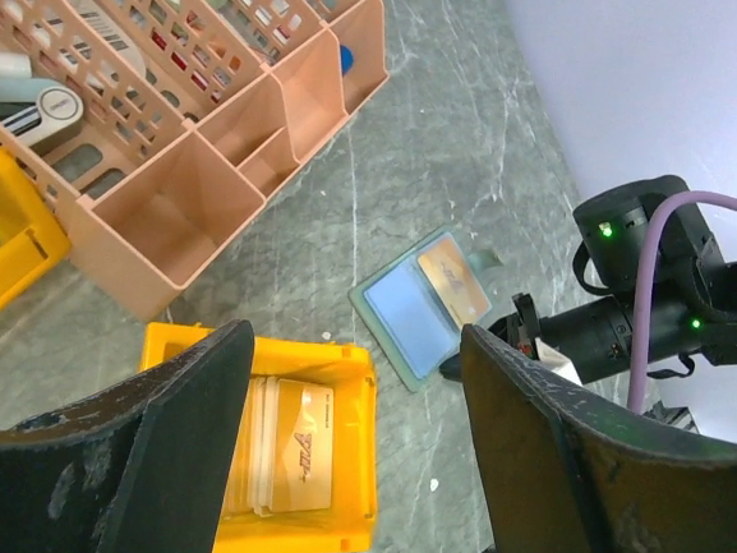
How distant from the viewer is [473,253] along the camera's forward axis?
546mm

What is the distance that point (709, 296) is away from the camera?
317 millimetres

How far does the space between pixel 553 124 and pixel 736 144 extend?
9.67 inches

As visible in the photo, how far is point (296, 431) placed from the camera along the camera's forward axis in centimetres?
35.4

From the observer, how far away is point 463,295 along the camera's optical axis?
1.669 ft

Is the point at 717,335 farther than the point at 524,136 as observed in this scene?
No

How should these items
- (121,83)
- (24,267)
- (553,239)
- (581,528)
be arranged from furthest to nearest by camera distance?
(553,239), (121,83), (24,267), (581,528)

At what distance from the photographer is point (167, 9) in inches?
13.74

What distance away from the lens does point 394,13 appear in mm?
596

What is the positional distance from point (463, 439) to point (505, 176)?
33.1 cm

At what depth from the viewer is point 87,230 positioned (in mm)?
267

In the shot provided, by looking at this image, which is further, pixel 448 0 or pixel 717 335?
pixel 448 0

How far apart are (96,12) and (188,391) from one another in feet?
1.255

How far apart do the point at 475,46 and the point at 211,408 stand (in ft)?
2.245

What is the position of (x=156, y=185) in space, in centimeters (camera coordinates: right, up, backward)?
(-14.3, 6.1, -33.3)

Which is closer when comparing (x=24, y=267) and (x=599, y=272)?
(x=24, y=267)

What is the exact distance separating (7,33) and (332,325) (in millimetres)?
299

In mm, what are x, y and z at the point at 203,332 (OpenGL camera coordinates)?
(-92, -31, -277)

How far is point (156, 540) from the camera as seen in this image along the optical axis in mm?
85

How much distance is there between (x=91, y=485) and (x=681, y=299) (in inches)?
14.29

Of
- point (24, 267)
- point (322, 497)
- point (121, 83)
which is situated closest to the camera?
point (24, 267)

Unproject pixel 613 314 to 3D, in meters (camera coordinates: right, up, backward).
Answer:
(0.175, -0.027, -0.359)

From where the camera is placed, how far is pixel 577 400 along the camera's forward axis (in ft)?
0.318
